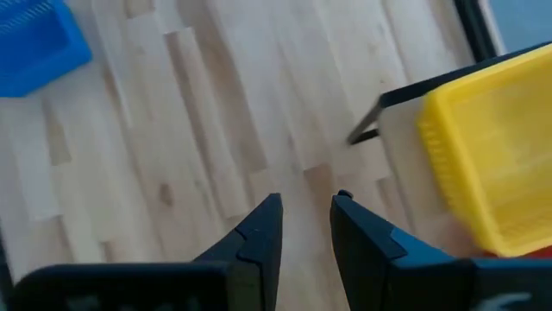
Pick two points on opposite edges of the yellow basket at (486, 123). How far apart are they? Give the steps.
Real size ≈ 12.3 cm
Edges: (485, 69), (485, 248)
Size in pixels = 248 - 69 = 179 px
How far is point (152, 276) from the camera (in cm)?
3.5
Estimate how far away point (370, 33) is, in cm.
39.8
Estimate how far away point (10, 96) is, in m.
0.390
